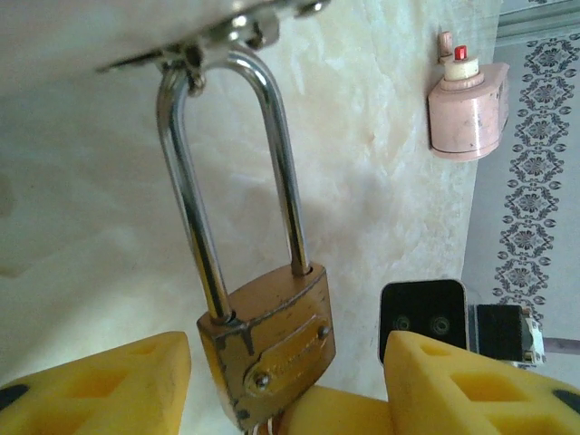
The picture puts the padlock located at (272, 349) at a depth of 0.076 m.
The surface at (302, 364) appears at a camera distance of 0.085 m.
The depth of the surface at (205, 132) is 0.128 m.
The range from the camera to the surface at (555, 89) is 0.564 m.
